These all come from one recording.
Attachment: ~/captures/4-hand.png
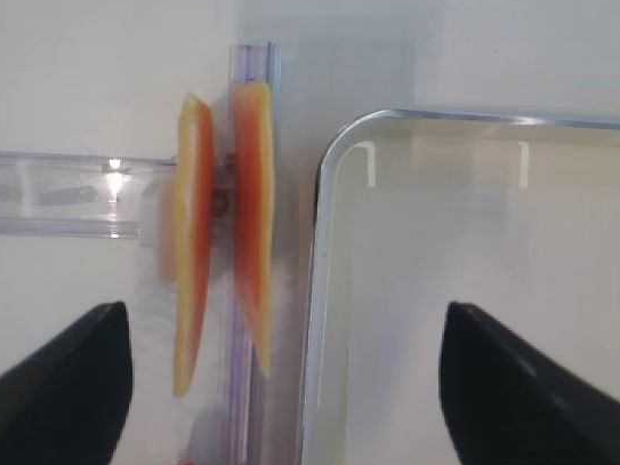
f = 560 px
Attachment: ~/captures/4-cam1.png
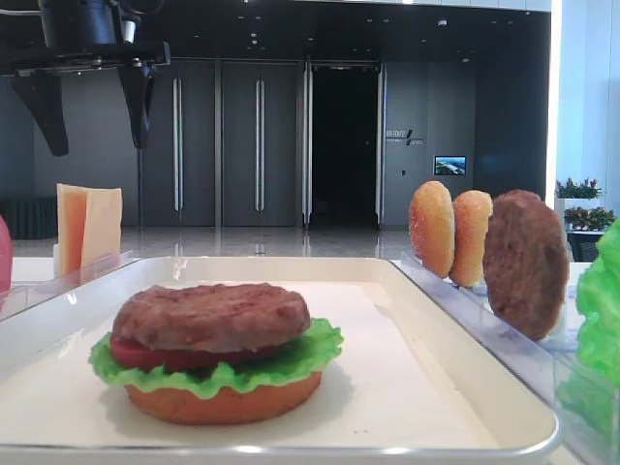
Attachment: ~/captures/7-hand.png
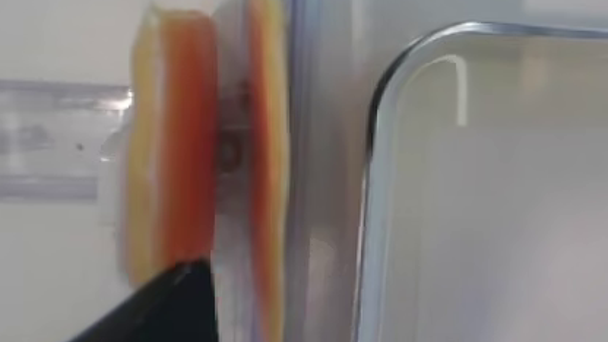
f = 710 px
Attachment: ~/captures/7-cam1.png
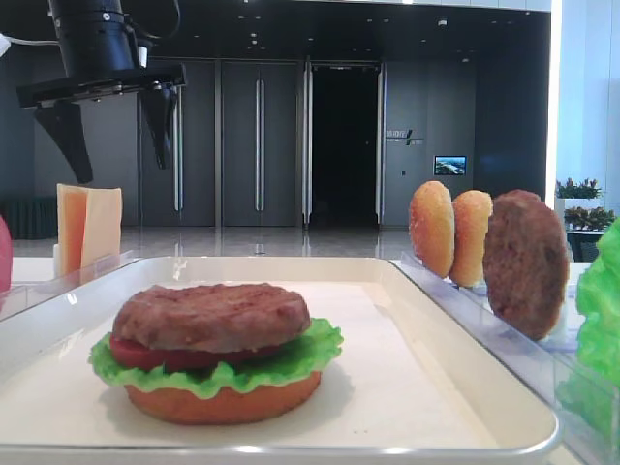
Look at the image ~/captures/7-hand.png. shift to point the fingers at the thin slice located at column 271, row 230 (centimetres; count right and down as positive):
-2.8, 0.0
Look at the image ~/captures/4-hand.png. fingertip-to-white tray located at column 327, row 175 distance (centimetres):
13.3
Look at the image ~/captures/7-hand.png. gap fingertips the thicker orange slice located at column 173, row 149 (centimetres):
5.3
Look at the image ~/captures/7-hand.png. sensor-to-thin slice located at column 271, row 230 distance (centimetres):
13.9
